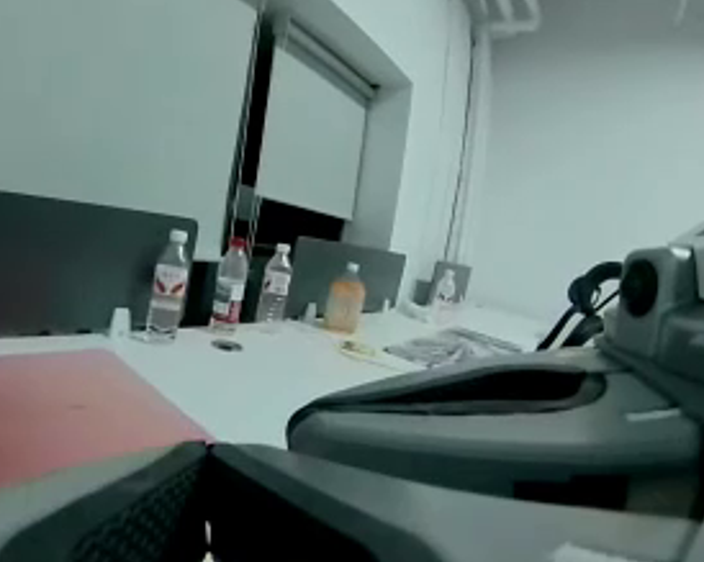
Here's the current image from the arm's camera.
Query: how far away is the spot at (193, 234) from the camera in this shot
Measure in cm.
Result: about 75.7 cm
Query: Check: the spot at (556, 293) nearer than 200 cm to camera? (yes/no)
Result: no
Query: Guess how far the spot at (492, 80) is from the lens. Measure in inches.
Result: about 111.2 in
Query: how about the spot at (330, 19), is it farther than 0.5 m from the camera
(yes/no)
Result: yes
